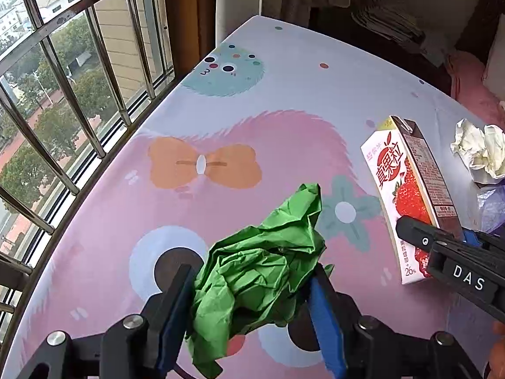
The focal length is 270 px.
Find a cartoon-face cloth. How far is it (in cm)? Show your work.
Pixel: (231, 166)
Edges: (151, 162), (257, 162)
Size in the image = 257 - 151 = 106 px
Real size: about 10.0 cm
Distance from the camera = focal length * real size / size in the image = 270 * 10.0 / 106 = 25.5 cm
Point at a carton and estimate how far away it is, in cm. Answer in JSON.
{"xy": [397, 154], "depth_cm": 19.7}
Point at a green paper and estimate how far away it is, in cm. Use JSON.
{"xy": [253, 273], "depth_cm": 9.4}
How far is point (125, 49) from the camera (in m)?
0.54
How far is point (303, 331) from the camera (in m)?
0.18
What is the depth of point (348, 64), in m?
0.34
